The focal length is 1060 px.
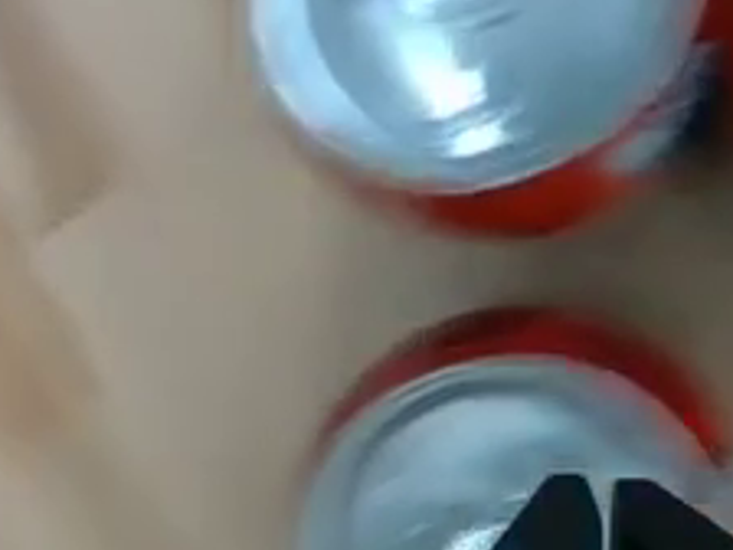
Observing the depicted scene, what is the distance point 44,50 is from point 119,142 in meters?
0.036

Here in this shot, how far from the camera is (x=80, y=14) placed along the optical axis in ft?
1.096

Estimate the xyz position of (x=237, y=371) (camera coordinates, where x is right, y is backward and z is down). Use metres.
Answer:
(-0.037, -0.321, 0.029)

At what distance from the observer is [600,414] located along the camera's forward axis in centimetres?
20.9

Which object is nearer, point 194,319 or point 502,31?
point 502,31

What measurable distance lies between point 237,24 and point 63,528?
16.0 centimetres

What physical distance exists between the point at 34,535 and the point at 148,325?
0.075m

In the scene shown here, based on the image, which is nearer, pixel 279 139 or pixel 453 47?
pixel 453 47

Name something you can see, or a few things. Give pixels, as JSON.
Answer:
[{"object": "red can", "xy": [459, 479]}]

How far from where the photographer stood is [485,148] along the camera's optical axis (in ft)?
0.446

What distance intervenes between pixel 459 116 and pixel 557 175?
0.015 metres

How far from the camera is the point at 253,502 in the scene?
319 millimetres

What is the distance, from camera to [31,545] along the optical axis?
33.8 centimetres

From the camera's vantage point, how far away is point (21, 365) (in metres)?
0.339

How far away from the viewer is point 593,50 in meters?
0.132

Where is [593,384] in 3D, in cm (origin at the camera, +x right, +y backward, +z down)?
(4.6, -21.0, 2.2)

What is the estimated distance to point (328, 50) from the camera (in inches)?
5.51

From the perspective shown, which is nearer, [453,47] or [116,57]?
[453,47]
